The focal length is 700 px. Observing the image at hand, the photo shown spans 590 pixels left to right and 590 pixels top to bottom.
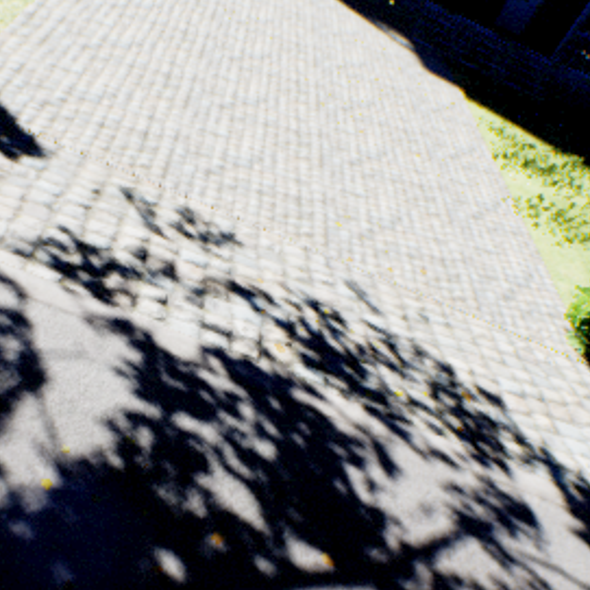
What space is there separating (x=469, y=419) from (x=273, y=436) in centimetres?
282

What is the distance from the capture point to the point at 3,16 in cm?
1157

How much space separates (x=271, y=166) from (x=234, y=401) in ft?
19.4

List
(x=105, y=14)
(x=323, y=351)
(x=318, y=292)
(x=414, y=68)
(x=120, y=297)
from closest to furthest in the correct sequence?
(x=120, y=297)
(x=323, y=351)
(x=318, y=292)
(x=105, y=14)
(x=414, y=68)

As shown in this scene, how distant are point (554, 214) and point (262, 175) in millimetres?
7177

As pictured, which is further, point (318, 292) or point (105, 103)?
point (105, 103)

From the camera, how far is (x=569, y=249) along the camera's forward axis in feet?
47.9

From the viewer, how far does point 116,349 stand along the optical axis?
6101mm

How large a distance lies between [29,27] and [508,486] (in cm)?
986

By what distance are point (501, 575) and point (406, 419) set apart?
182 cm

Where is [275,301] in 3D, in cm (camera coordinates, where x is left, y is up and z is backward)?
(27, -10, -812)

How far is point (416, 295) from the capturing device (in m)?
10.4

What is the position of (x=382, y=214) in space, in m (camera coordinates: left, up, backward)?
(-1.30, 1.25, -11.98)

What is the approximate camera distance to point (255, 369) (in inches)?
272

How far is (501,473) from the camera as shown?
7.54 metres

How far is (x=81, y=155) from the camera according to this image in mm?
9011

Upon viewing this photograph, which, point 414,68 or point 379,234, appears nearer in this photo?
point 379,234

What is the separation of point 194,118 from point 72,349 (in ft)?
21.6

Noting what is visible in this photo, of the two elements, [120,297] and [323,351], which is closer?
[120,297]

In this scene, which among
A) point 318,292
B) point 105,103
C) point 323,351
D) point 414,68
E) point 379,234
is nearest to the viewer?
point 323,351

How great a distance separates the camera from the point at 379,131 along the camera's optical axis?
15035 millimetres

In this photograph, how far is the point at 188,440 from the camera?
5.61 metres

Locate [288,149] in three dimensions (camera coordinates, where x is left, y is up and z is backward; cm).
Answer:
(21, 242, -1228)
